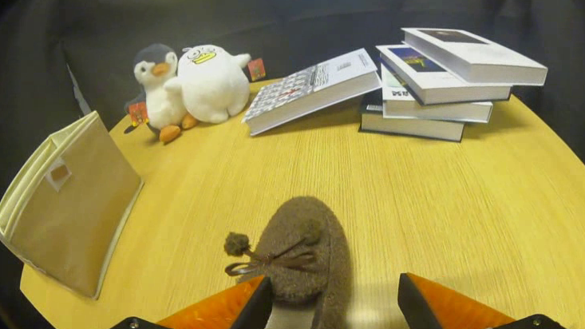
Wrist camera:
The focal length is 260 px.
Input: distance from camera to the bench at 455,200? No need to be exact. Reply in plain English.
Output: The bench at 455,200 lies at roughly 25 centimetres from the camera.
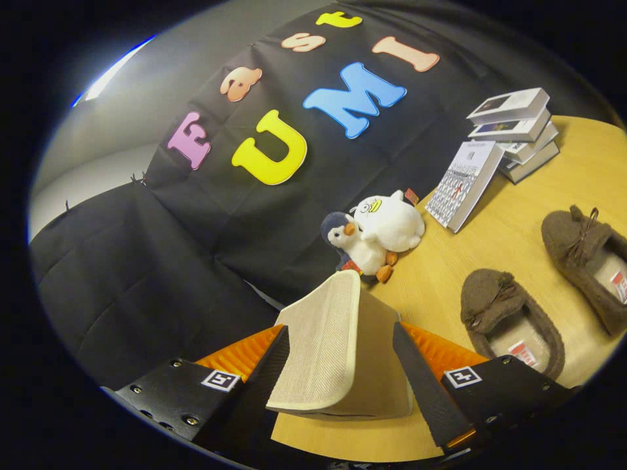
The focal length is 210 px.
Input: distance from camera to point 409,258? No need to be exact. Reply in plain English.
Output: Point 409,258 lies at roughly 50 centimetres from the camera.
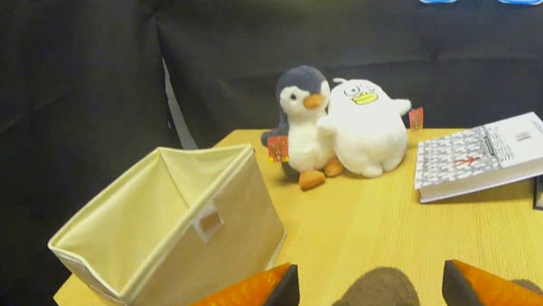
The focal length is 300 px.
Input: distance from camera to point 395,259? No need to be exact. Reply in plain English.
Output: Point 395,259 lies at roughly 34 centimetres from the camera.
